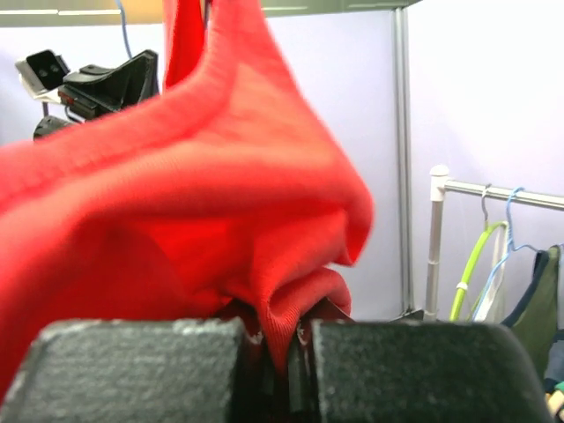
From where the camera is, is the spot at (54, 409) the more distant one compared to the spot at (515, 156)?
A. No
B. Yes
A. No
Of the spot at (17, 25) and the spot at (417, 141), which one is farther from the camera?
A. the spot at (17, 25)
B. the spot at (417, 141)
B. the spot at (417, 141)
The spot at (300, 256) is less than 13 cm from camera, true?
A. Yes
B. No
A. Yes
